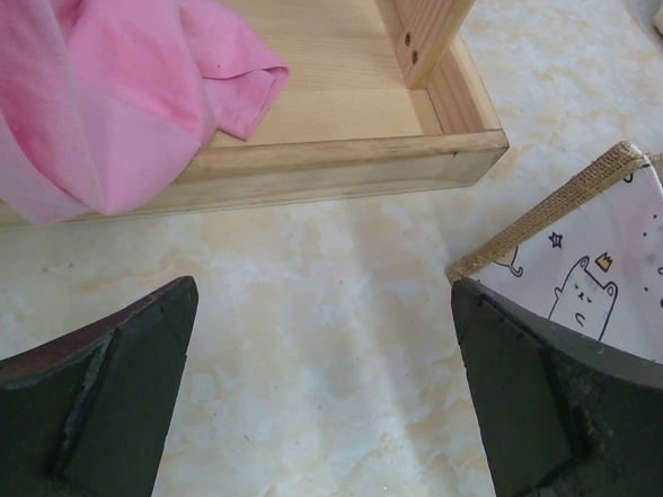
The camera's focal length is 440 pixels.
> The canvas bag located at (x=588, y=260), relative to the gripper: left side or right side?
right
> In gripper-forward terms, how far away is the canvas bag from the tips? Report lengths in cm. No need to be exact.
4 cm
